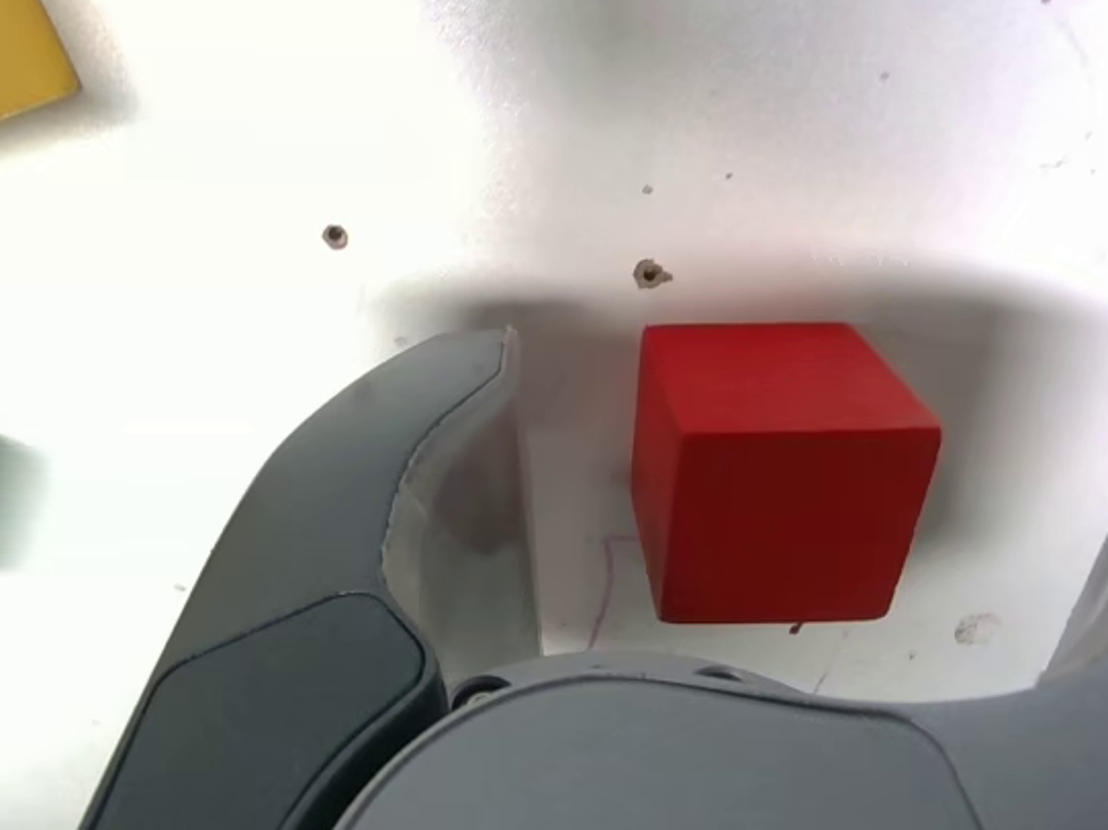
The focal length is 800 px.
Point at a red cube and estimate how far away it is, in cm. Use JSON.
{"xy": [788, 450], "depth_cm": 11.9}
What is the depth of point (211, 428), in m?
0.164
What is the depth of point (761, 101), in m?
0.133
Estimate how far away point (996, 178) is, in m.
0.139
